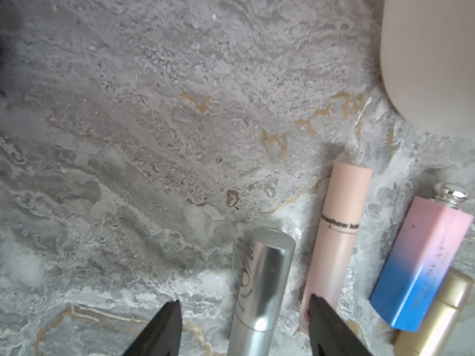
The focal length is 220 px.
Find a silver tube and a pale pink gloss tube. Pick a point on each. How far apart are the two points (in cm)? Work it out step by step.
Silver tube: pixel (266, 263), depth ≈ 10.3 cm
Pale pink gloss tube: pixel (345, 197), depth ≈ 10.6 cm
Gap across the image ≈ 4.8 cm
Depth gap = 10.6 - 10.3 = 0.3 cm
Distance = sqrt(gap across the image^2 + depth gap^2) = sqrt(4.8^2 + 0.3^2) = 4.8 cm
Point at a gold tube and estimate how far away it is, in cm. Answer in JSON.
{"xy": [418, 347], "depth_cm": 13.5}
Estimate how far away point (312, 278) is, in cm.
12.1
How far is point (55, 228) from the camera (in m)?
0.11
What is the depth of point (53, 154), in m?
0.10
